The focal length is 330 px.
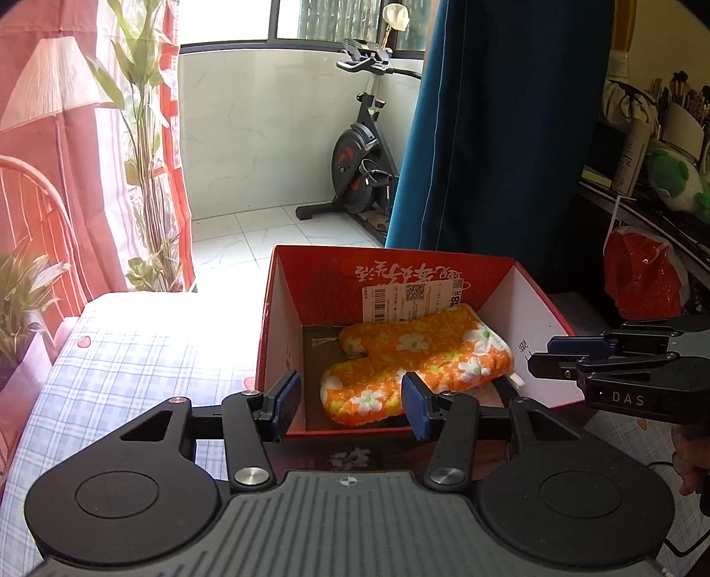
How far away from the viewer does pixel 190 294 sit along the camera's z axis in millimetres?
487

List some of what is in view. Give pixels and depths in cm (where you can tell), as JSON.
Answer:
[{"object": "orange mitt", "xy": [417, 360], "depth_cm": 35.4}, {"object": "red box", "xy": [279, 337]}]

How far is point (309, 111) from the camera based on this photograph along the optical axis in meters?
1.737

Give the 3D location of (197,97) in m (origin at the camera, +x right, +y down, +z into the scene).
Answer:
(-0.818, -1.087, 1.412)

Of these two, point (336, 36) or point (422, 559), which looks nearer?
point (422, 559)

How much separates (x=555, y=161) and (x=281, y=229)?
156.3 centimetres

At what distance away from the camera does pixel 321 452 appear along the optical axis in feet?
0.649

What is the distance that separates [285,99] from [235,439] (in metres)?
1.993

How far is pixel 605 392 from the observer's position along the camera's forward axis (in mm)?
137

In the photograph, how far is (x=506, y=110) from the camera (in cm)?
37.2

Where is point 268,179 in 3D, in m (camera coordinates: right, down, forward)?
(-0.493, -0.730, 1.899)

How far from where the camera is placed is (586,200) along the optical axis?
49.0 cm

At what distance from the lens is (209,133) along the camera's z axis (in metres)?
1.566

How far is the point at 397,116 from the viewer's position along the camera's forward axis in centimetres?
154.4

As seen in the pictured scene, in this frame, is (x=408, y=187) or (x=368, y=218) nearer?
(x=408, y=187)

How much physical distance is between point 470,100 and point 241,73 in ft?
5.335

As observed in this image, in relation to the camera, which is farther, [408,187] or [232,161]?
[232,161]
